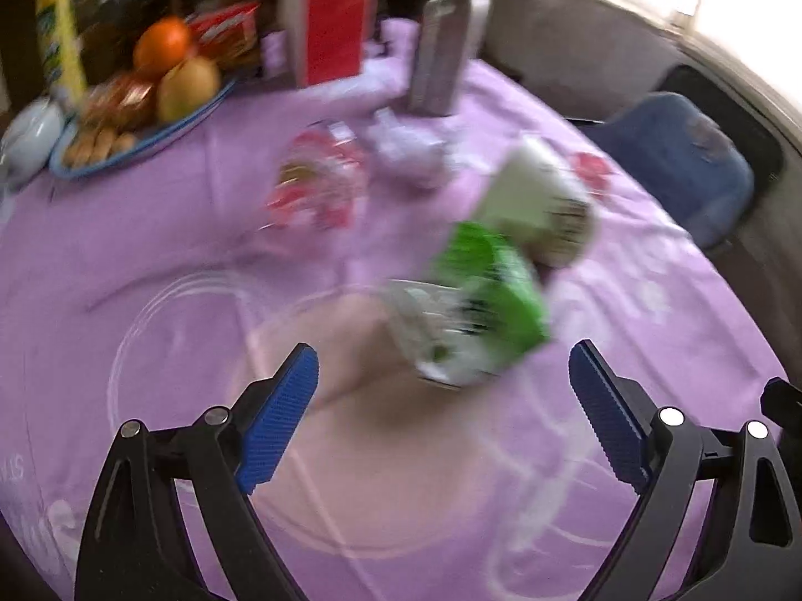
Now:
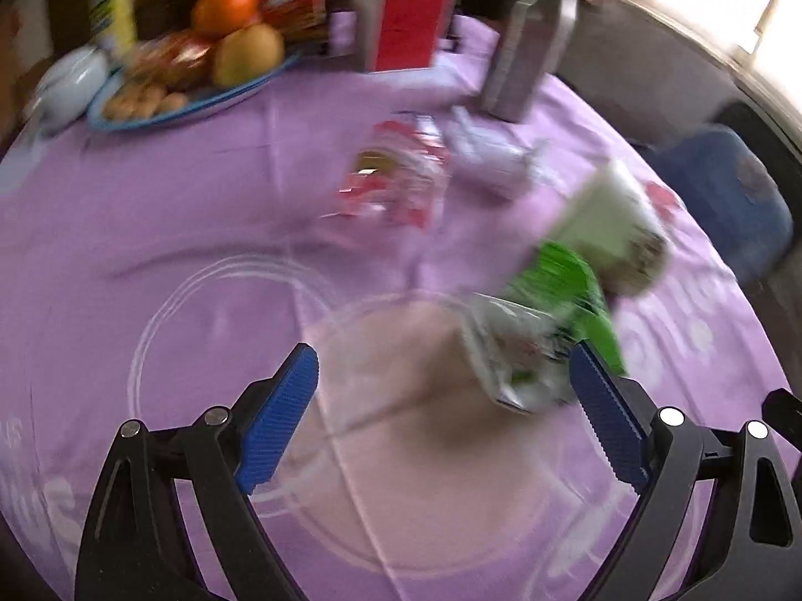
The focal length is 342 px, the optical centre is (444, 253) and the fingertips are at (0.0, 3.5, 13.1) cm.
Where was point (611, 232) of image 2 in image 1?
[529, 205]
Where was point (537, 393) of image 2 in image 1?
[460, 367]
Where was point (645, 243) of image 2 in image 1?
[568, 211]
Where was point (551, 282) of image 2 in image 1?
[463, 259]
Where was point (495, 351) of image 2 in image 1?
[416, 331]
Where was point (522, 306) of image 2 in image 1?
[435, 285]
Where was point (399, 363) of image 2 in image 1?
[333, 354]
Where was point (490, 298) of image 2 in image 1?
[407, 282]
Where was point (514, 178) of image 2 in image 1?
[433, 168]
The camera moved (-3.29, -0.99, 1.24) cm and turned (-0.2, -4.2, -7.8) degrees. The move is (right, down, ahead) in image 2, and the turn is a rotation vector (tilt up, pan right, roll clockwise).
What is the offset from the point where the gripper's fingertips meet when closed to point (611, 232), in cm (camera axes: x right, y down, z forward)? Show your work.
Match in image 1: (529, 205)
Lens distortion: too large to triangulate
Depth by eye ≈ 20.2 cm
Right of the camera ≈ 10.8 cm
Down from the camera ≈ -1.3 cm
Offset = (right, down, depth) − fingertips = (10.8, -1.3, 20.2) − (0.0, 3.5, 13.1) = (10.8, -4.8, 7.1) cm
Would the fingertips close on that exact spot? no
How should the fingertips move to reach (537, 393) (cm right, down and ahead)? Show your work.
Match in image 1: (460, 367)
Lens distortion: too large to triangulate
Depth by eye ≈ 14.9 cm
Right of the camera ≈ 4.4 cm
Down from the camera ≈ 6.7 cm
Offset = (right, down, depth) − fingertips = (4.4, 6.7, 14.9) − (0.0, 3.5, 13.1) = (4.4, 3.2, 1.8) cm
Would the fingertips close on that exact spot? no
